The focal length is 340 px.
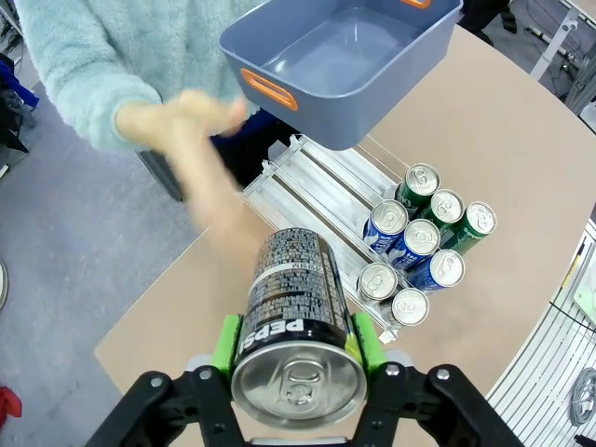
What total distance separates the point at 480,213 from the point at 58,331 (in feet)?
6.562

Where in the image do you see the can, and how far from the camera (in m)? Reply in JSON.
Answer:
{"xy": [292, 298], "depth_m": 0.123}

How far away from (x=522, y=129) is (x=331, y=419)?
773 millimetres

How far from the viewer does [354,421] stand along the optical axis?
0.495m

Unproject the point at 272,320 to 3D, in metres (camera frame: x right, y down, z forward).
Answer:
(-0.009, 0.033, 0.114)

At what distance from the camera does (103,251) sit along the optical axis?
159.1 cm

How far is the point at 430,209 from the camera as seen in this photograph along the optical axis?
45.0 cm

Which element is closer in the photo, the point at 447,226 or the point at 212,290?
the point at 447,226

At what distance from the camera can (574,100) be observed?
1.323 m

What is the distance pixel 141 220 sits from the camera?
1628 mm

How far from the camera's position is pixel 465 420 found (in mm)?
77

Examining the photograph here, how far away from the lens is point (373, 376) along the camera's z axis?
0.352 feet

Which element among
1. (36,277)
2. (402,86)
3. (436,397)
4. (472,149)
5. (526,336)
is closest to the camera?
(436,397)

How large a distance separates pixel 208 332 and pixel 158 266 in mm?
1115

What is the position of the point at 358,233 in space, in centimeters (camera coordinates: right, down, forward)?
(10.5, 1.2, 58.9)

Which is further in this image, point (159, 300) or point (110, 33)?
point (159, 300)

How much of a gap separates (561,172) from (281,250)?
74.9 centimetres

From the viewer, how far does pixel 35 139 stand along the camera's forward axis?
1.909 metres
